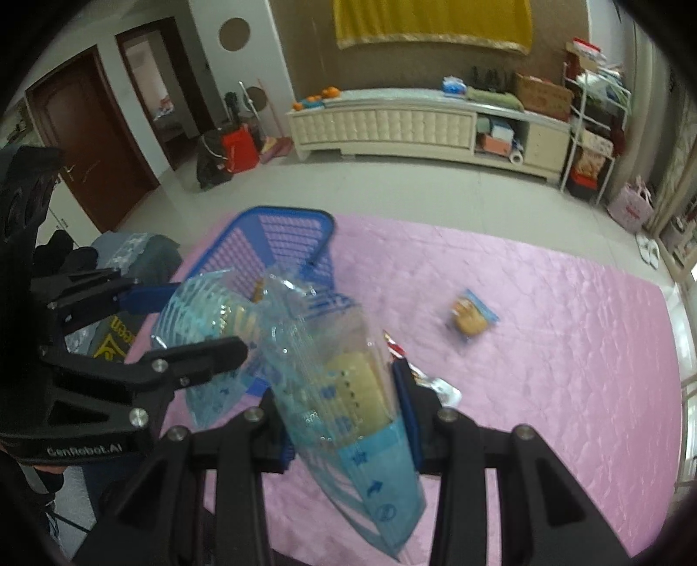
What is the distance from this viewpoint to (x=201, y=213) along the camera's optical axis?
1.546 m

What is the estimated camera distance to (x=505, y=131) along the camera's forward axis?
42.63 inches

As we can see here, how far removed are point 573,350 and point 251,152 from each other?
2121mm

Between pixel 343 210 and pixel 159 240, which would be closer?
pixel 159 240

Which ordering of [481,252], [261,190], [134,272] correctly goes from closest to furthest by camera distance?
[481,252], [134,272], [261,190]

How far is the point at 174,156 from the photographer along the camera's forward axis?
266.0cm

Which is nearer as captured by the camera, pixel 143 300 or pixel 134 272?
pixel 143 300

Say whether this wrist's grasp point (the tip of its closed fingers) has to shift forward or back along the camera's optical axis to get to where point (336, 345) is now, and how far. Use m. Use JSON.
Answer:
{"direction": "back", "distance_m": 0.049}

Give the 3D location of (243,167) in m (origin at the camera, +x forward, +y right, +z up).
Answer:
(1.750, -0.811, 0.972)

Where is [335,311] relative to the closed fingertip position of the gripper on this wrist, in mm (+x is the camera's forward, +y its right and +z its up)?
(-43, -6, 31)

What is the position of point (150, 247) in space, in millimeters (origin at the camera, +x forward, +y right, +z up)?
(680, -652, 155)

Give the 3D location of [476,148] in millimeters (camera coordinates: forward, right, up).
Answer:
(1253, 735, 856)

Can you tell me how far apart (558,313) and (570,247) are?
37.26 inches

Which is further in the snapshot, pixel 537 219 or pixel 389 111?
pixel 389 111

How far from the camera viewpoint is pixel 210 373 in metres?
0.104

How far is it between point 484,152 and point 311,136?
3.511 feet

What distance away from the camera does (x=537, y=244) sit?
965 millimetres

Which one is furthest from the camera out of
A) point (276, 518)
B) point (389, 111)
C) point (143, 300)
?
point (389, 111)

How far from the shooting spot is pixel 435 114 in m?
1.146

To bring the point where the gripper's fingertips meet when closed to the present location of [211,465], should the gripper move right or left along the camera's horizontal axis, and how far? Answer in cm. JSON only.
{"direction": "left", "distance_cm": 4.4}

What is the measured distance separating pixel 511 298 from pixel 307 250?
0.332m

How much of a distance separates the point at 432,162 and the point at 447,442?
164.9 centimetres

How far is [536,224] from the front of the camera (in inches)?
40.33

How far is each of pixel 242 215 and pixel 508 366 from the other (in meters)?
0.452

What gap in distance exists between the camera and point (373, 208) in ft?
4.032

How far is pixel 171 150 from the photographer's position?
9.010 ft

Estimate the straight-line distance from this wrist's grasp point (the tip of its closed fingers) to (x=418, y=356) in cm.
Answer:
23.6
